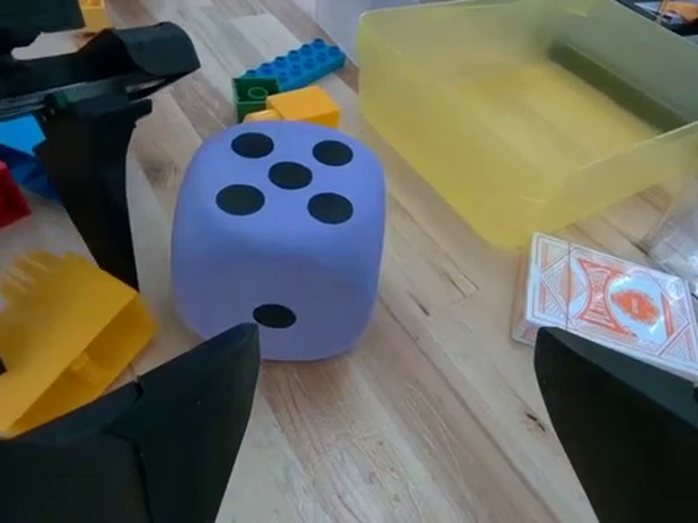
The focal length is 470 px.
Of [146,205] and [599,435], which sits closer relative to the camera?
[599,435]

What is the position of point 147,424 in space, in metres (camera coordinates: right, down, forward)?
(-0.026, 0.021, 0.062)

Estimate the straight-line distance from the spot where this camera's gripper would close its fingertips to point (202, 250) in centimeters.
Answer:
8.7

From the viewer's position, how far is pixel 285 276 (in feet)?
0.555

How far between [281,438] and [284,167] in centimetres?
11.0

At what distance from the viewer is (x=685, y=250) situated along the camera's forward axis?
30.5 cm

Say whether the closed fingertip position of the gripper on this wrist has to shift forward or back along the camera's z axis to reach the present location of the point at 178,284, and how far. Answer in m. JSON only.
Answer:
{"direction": "forward", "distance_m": 0.069}

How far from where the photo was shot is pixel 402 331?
0.778 feet

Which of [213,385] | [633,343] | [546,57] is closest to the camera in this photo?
[213,385]

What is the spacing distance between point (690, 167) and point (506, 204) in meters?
0.201

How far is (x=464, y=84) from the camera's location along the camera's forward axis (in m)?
0.405

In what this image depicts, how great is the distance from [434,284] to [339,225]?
0.352ft

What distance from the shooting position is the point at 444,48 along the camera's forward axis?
37.7 cm

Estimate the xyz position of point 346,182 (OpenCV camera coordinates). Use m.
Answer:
(-0.001, -0.031, 0.185)

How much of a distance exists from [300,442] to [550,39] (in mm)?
429

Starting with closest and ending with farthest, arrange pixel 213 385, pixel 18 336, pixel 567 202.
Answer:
pixel 213 385
pixel 18 336
pixel 567 202

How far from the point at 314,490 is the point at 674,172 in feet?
1.092

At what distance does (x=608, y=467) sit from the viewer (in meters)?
0.080

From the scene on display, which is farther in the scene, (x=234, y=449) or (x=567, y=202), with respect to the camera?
(x=567, y=202)

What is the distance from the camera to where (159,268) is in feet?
0.798

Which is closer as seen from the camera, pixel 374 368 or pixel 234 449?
pixel 234 449

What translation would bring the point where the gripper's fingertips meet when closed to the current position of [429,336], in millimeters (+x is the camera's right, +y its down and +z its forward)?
(28, 19, 129)

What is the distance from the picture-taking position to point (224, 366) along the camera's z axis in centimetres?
8.6

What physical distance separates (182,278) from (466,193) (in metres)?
0.179

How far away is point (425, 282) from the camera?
26.1cm

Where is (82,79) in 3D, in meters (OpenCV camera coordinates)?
(-0.095, -0.065, 0.169)

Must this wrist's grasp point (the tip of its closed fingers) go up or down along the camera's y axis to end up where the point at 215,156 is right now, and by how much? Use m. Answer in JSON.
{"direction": "up", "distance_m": 0.060}
